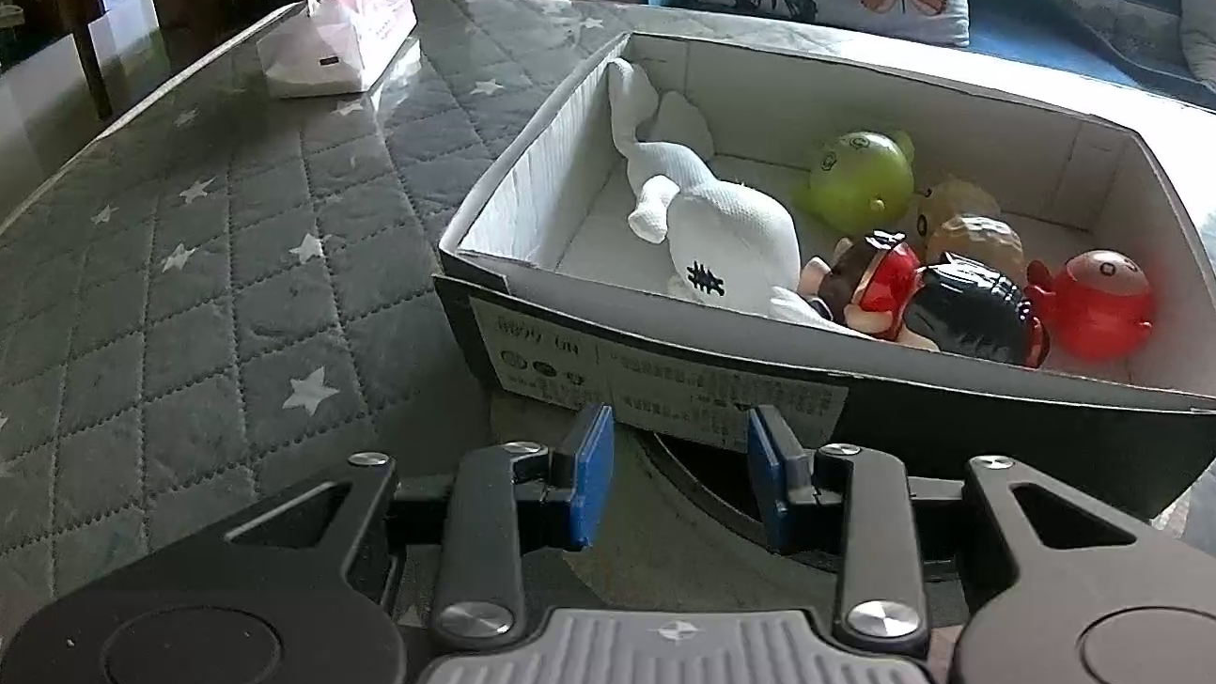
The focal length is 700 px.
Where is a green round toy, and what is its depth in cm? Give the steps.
Location: (860, 178)
Endpoints: (805, 185), (915, 181)
Span in pixels = √((915 − 805)² + (185 − 181)²) = 110 px
Actual span ≈ 4.9 cm
Distance = focal length × actual span ÷ span in pixels = 700 × 4.9 ÷ 110 = 31.2 cm
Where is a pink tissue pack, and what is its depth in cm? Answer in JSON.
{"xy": [338, 42], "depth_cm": 41.8}
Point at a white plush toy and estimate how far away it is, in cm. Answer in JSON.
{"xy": [733, 230], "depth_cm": 25.6}
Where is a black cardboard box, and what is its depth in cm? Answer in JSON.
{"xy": [865, 418], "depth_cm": 19.5}
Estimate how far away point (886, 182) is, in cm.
28.9
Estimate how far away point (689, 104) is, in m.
0.351
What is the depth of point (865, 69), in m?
0.324
